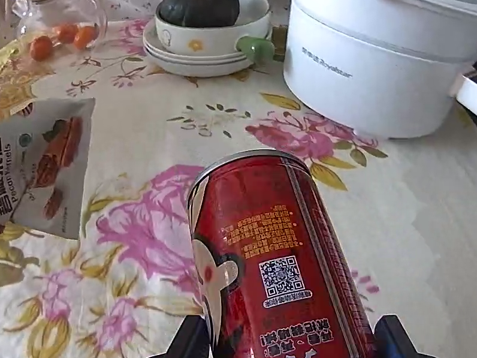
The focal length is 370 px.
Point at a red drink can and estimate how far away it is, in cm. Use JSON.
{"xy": [278, 280], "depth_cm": 9.9}
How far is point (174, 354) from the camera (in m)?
0.092
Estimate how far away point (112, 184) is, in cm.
31.3
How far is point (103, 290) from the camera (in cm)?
25.1
